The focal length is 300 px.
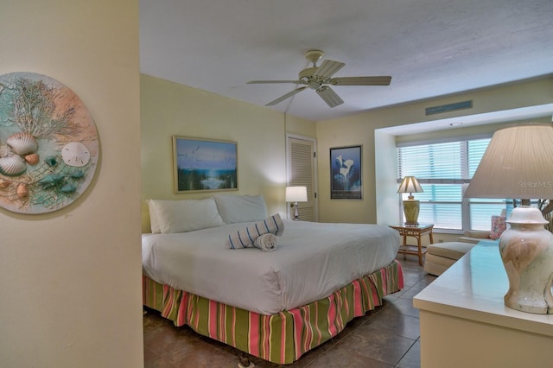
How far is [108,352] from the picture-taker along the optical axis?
51.6 inches

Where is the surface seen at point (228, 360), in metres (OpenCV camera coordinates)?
(-0.35, 1.27, 2.16)

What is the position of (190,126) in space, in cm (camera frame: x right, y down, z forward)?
(-109, -73, 383)

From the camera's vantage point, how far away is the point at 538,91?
3742 mm

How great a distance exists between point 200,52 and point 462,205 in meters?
4.85

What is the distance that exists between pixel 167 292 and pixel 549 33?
13.3 feet

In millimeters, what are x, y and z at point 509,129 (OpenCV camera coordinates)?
(833, -196, 1076)

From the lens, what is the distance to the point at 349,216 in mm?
5543

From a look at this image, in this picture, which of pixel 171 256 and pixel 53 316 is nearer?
pixel 53 316

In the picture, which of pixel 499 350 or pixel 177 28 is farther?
pixel 177 28

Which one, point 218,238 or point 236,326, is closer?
point 236,326

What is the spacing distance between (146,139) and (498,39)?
3595 mm

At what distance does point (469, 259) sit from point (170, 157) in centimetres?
313

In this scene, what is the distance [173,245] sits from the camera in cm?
265

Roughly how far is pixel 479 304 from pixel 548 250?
29 cm

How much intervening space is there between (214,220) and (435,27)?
2849 mm

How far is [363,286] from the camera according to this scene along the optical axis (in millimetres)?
2754

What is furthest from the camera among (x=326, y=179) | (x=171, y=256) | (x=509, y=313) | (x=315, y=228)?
(x=326, y=179)

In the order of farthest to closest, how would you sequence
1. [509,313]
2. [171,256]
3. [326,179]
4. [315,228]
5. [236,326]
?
[326,179] → [315,228] → [171,256] → [236,326] → [509,313]

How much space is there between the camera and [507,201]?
4762 millimetres

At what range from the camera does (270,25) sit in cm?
238

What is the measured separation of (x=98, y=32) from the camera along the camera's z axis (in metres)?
1.30

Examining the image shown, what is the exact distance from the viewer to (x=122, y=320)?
1353mm
